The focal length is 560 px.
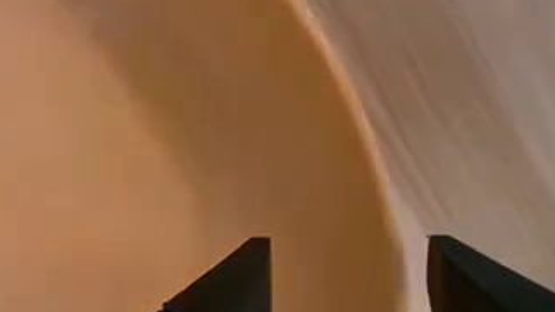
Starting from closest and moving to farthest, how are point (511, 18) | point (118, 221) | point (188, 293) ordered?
1. point (188, 293)
2. point (511, 18)
3. point (118, 221)

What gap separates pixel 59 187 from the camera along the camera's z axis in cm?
15.4

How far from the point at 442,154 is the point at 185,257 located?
0.250ft

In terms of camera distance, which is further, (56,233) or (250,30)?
(56,233)

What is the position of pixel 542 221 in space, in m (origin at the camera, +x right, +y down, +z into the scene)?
(0.072, 0.018, 0.149)

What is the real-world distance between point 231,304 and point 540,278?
116mm

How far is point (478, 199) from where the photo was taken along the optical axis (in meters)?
0.147

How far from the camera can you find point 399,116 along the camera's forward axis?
0.462ft

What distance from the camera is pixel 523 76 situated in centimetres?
13.5

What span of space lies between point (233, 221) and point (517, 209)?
0.077 metres

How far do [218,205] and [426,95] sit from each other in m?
0.062

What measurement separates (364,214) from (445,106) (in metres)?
0.034

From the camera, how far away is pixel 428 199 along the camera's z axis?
0.487 ft

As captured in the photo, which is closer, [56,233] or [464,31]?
[464,31]

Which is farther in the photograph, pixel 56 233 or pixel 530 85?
pixel 56 233

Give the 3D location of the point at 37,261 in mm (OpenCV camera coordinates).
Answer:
(-69, 30, 163)

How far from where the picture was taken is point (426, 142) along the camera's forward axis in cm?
14.3

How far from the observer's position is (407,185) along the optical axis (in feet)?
0.484

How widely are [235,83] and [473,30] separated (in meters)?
0.059

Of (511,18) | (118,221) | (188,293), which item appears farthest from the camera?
(118,221)

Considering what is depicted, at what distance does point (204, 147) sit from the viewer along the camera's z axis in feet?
0.480

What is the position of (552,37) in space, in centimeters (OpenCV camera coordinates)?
(6.6, -2.9, 13.1)

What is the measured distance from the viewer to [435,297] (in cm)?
9.9
